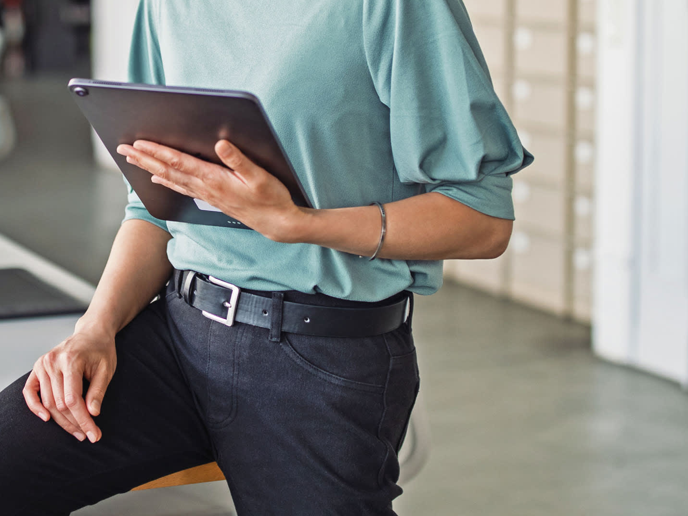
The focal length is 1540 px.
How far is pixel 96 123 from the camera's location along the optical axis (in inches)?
60.2

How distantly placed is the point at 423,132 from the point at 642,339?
340 centimetres

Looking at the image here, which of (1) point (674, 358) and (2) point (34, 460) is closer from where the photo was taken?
(2) point (34, 460)

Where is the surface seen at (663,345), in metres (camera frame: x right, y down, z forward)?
(0.94, 0.25, 4.69)

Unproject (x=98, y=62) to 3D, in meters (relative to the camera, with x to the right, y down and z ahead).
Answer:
(-1.47, -1.17, 9.08)

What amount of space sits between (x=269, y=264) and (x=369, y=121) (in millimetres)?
172

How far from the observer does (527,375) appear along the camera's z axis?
468cm

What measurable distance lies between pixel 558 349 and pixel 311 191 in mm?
3602

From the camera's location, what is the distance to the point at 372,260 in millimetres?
1520

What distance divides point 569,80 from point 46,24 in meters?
10.6

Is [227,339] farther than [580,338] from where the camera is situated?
No

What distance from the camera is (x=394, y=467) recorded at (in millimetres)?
1549

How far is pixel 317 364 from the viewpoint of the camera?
1497 millimetres

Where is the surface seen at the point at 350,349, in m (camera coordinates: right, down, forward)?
(0.01, 0.09, 1.50)

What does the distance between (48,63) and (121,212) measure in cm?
800

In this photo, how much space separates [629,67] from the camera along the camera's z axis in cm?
468

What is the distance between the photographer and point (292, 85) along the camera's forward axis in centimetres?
149

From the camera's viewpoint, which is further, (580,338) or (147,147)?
(580,338)

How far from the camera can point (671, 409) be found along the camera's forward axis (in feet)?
14.4

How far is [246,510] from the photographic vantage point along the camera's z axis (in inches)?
60.2

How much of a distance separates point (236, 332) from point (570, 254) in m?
4.04
